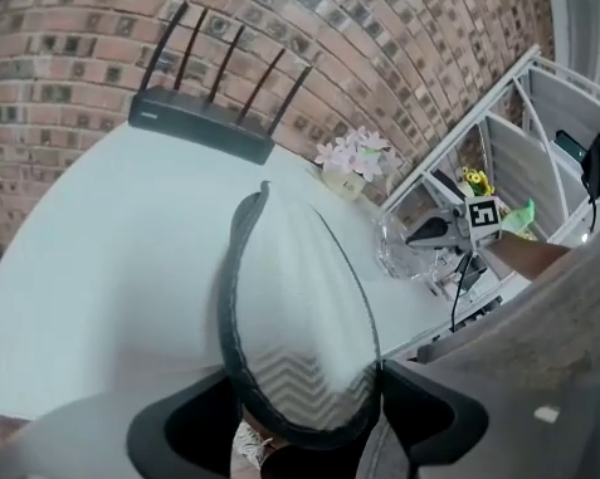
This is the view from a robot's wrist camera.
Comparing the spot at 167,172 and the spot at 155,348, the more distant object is the spot at 167,172.
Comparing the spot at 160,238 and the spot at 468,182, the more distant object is the spot at 468,182.
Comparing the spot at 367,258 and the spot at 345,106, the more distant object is the spot at 345,106.
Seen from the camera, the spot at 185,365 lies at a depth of 89 mm.
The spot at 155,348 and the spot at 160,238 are 89 mm apart.
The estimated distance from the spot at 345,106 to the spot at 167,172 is 567 mm.
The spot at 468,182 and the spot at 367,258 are 779 mm apart.
